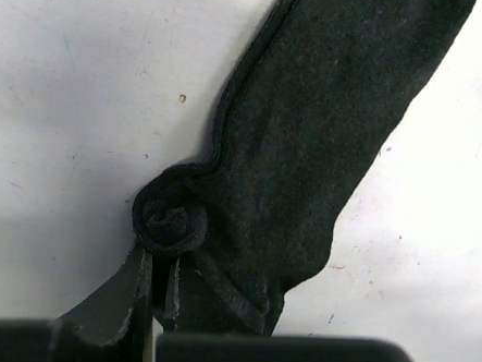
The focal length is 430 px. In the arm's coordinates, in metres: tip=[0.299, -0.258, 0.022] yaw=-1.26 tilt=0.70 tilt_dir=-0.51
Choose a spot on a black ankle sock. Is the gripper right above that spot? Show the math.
Black ankle sock: at (368, 17)
Where the gripper would land: (150, 232)
Gap right in the picture ≈ 0.091 m
Gap up in the picture ≈ 0.074 m
Picture right, in the arm's axes = (cos(yaw), sin(yaw)) = (cos(-1.26), sin(-1.26)) = (0.306, -0.952)
Picture up, in the arm's axes = (-sin(yaw), cos(yaw)) = (0.952, 0.306)
Move = gap right * picture right + gap up * picture up = 0.091 * (0.306, -0.952) + 0.074 * (0.952, 0.306) = (0.098, -0.064) m
Goal = tip + move = (0.299, -0.258) + (0.098, -0.064) = (0.397, -0.322) m
Length of the move = sqrt(0.098^2 + (-0.064)^2) = 0.117 m
Lined up (within 0.02 m)? 0.117 >= 0.02, so no
